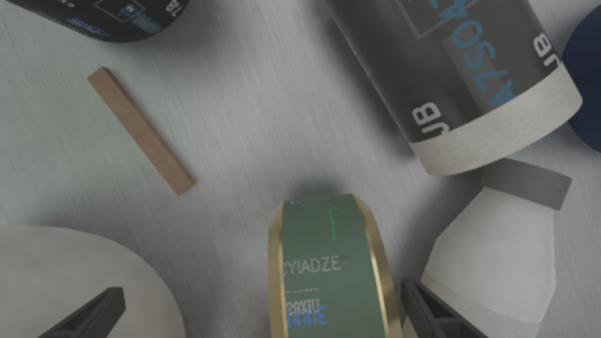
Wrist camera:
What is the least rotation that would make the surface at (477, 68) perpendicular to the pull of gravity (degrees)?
12 deg.

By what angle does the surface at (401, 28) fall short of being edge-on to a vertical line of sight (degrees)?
51 deg.

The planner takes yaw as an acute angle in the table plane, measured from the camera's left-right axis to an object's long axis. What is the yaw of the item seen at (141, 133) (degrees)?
54 deg.

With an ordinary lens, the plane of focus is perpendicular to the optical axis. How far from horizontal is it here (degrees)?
6 deg.

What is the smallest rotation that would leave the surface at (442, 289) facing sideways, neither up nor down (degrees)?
27 deg.

